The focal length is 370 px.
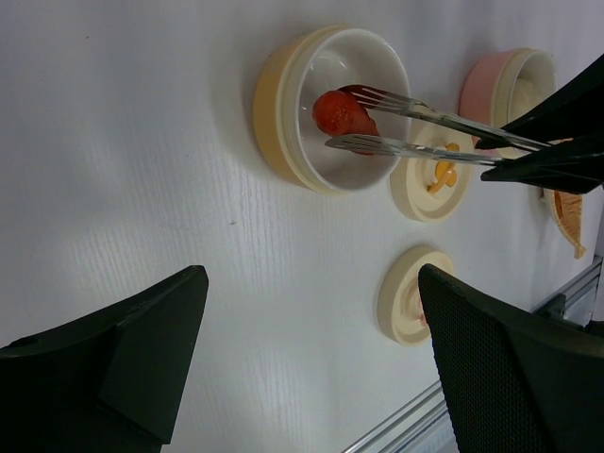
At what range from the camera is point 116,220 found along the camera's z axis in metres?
0.228

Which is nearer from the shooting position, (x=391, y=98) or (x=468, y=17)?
(x=391, y=98)

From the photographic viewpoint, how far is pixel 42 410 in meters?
0.063

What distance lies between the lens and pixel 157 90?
0.224 metres

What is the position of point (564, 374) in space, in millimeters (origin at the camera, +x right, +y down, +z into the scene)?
(44, 25, 62)

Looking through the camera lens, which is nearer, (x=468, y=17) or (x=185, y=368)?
(x=185, y=368)

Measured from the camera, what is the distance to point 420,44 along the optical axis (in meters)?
0.349

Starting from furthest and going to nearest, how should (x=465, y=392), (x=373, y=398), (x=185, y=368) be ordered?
(x=373, y=398) > (x=185, y=368) > (x=465, y=392)

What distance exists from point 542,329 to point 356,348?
0.328 meters

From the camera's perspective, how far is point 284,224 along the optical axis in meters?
0.302

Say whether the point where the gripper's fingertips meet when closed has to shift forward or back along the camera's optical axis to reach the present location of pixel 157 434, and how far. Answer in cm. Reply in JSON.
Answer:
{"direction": "back", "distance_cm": 4.5}

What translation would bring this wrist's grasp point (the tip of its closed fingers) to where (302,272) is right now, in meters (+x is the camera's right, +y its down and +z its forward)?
(-0.005, 0.021, 0.176)

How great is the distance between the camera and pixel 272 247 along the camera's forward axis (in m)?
0.300

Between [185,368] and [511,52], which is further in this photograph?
[511,52]

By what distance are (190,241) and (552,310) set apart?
72.5 centimetres

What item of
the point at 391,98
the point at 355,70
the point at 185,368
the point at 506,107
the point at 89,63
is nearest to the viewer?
the point at 185,368

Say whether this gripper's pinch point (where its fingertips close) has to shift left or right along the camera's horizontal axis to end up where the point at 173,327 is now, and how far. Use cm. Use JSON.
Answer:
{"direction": "left", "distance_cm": 4.3}

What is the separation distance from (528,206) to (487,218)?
11.5 centimetres

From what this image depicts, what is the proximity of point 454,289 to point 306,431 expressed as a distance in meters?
0.328

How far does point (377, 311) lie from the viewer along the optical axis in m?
0.399

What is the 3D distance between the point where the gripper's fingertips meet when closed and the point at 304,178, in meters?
0.118

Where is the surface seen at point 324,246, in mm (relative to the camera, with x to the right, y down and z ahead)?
(16, 18, 333)

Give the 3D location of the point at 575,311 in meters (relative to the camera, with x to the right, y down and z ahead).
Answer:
(0.601, 0.190, 0.816)

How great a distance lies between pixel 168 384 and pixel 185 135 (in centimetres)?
17.2

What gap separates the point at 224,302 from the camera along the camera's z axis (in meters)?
0.286

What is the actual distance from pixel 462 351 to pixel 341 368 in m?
0.302

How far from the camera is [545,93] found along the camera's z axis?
0.417m
